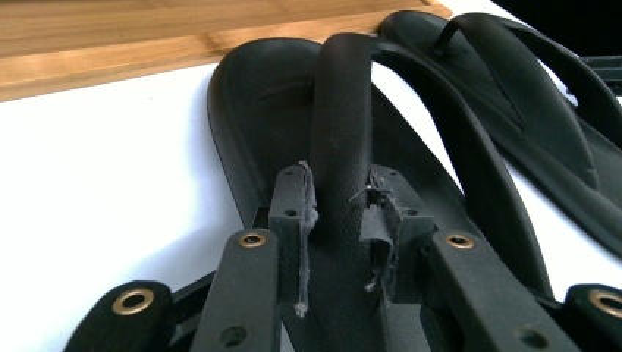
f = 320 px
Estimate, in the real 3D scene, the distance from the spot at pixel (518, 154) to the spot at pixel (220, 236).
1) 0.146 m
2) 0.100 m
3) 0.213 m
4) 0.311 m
3
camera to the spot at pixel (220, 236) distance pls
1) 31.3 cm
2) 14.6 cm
2
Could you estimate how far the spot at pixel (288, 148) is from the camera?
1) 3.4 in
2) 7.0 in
2
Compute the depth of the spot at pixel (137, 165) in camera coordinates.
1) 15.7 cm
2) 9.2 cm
1
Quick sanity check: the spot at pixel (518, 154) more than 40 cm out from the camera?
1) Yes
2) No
2
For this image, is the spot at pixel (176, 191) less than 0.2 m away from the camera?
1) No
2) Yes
2
